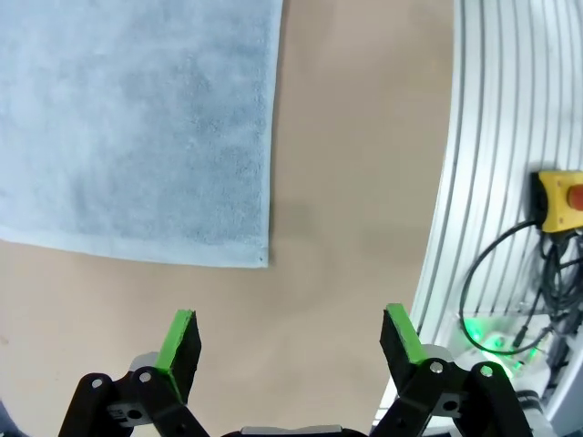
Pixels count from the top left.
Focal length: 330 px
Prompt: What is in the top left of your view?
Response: A light blue cloth

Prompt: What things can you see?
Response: I can see a blue cloth, a beige surface, gripper fingers with green pads, a ridged metallic surface, black cables and a yellow box with a red button.

Prompt: What distance separates the surface at [111, 157] from the camera? A rough figure will do.
Response: 25 cm.

Prompt: Let me check the distance from the surface at [387, 247] to the table @ [346, 182]. A rough figure will do.
Response: 6 cm.

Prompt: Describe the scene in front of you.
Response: I'm looking down at a plain beige surface with a light blue cloth lying flat on it. My black gripper fingers with green pads reach in from the bottom edge. On the right there is a ridged, pale metallic surface with a yellow box with a red button, black cables and a green glow.

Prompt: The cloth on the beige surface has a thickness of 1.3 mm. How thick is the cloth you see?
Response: 1.3 mm

Prompt: Estimate the distance from the camera to the table @ [346, 182]. A rough figure will do.
Response: 25 cm.

